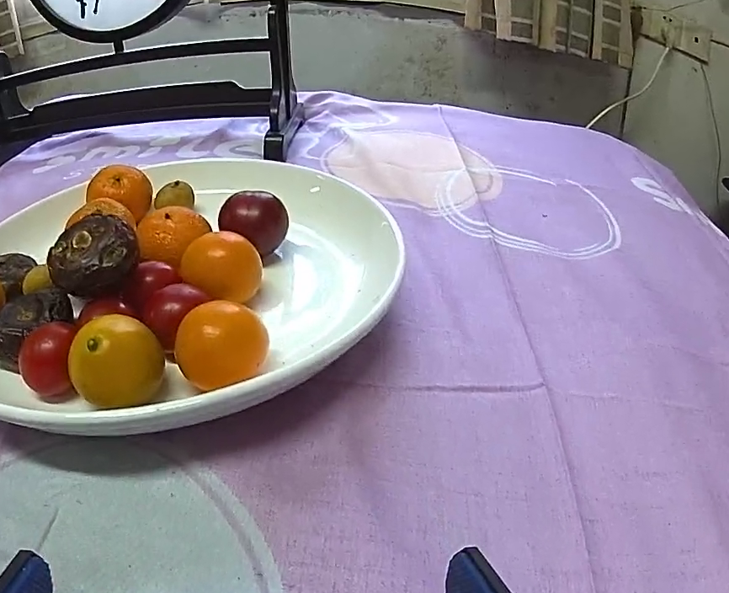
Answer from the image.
Looking at this photo, what's the depth of the surface at (x=232, y=289)?
[A] 24 centimetres
[B] 15 centimetres
A
distance the surface at (x=465, y=76) and the surface at (x=360, y=547)
[A] 154 centimetres
[B] 76 centimetres
[C] 109 centimetres
[D] 54 centimetres
C
Which is at a greater distance from the camera, the plate at (x=332, y=285) or the surface at (x=277, y=110)?
[A] the surface at (x=277, y=110)
[B] the plate at (x=332, y=285)
A
How much deeper does the surface at (x=404, y=356) sit in the image than the surface at (x=212, y=346)?
[A] 6 centimetres
[B] 9 centimetres
A
From where this photo was taken, how far away is the surface at (x=205, y=478)?
[A] 11 centimetres
[B] 29 centimetres
[C] 17 centimetres
[D] 6 centimetres
C
In this picture, how far from the camera is the surface at (x=360, y=547)?
[A] 10 centimetres
[B] 16 centimetres
[C] 6 centimetres
[D] 26 centimetres
B
What's the depth of the surface at (x=465, y=76) in this frame?
[A] 207 centimetres
[B] 105 centimetres
B
